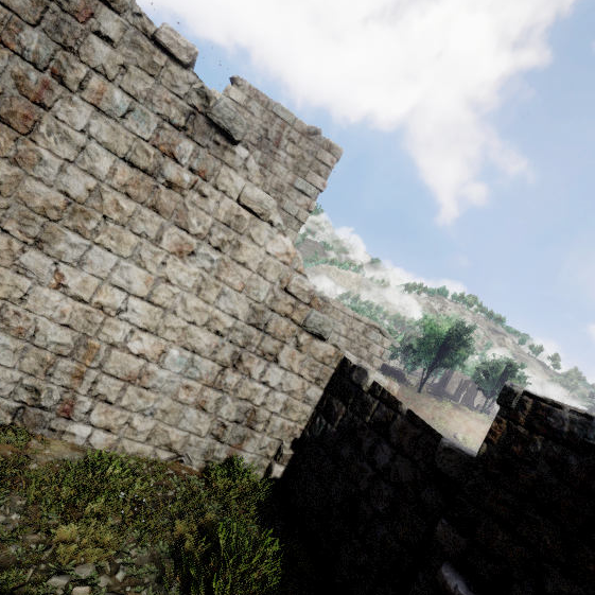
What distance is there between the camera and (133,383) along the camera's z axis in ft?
19.5

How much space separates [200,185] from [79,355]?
360cm

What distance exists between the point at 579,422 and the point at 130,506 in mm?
5731

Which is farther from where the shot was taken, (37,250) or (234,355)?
(234,355)

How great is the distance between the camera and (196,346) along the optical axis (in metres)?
6.34

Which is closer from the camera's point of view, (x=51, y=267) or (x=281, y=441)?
(x=51, y=267)

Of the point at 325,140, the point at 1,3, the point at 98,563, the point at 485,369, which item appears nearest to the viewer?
the point at 98,563

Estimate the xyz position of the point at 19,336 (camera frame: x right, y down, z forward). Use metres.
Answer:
(-4.42, 0.63, 5.25)

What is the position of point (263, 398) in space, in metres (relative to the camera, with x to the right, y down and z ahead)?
(-0.72, 2.12, 7.02)

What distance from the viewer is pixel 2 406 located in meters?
5.27

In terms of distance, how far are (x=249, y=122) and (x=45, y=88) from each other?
693 centimetres

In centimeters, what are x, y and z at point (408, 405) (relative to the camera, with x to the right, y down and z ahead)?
(1436, 1410, 4384)

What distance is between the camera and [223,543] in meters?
4.58

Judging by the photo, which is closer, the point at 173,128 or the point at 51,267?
the point at 51,267

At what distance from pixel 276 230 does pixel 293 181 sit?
5.51 m

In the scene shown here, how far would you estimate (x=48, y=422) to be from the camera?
217 inches

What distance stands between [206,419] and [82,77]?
6.12 m

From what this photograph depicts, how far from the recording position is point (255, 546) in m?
4.48

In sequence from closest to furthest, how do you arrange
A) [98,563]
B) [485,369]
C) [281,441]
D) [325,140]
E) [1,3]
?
1. [98,563]
2. [1,3]
3. [281,441]
4. [325,140]
5. [485,369]

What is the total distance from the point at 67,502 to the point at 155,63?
6.77m

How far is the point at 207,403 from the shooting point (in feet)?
21.4

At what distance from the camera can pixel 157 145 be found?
18.9 ft

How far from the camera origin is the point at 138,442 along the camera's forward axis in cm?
609
